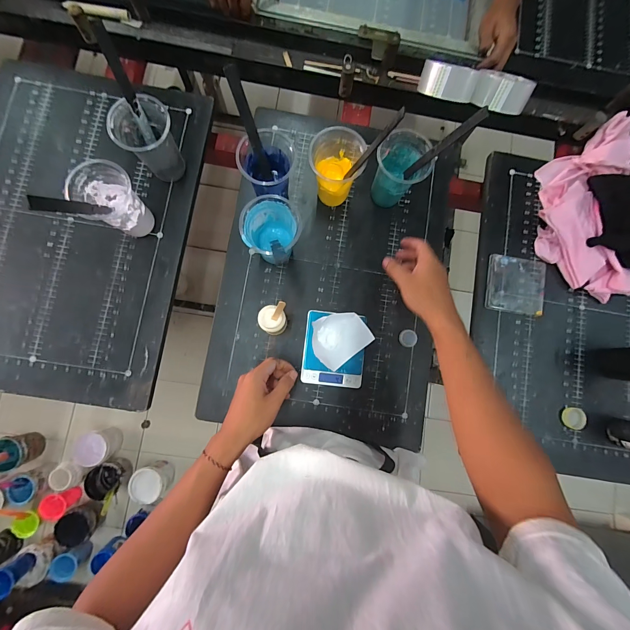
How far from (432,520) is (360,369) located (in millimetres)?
248

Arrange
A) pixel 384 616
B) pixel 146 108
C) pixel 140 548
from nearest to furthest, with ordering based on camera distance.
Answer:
1. pixel 384 616
2. pixel 140 548
3. pixel 146 108

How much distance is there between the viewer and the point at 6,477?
1.166 meters

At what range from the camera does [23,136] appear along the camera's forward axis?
54.5 cm

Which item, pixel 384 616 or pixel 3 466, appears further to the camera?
pixel 3 466

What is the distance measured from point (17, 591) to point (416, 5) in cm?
202.0

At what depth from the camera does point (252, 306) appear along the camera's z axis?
549mm

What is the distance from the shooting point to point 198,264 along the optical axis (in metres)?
1.368

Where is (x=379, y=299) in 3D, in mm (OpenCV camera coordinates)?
(120, -29, 561)

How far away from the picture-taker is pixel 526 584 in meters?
0.233

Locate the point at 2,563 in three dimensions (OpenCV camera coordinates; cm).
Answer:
(-108.4, 86.0, 105.5)

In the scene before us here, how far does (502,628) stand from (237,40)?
2.904 feet

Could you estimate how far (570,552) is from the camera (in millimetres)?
255

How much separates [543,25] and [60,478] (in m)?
1.912

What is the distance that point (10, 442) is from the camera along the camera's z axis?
112.3cm

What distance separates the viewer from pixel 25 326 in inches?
20.19

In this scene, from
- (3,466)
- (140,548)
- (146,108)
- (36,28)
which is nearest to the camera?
(140,548)

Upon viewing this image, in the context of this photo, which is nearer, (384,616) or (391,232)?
(384,616)

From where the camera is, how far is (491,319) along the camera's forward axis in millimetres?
568

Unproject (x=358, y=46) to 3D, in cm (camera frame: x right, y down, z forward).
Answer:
(8.6, -52.5, 59.6)

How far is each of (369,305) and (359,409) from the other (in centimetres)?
18.7

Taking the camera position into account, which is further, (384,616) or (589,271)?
(589,271)

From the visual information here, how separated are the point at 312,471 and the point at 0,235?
652mm
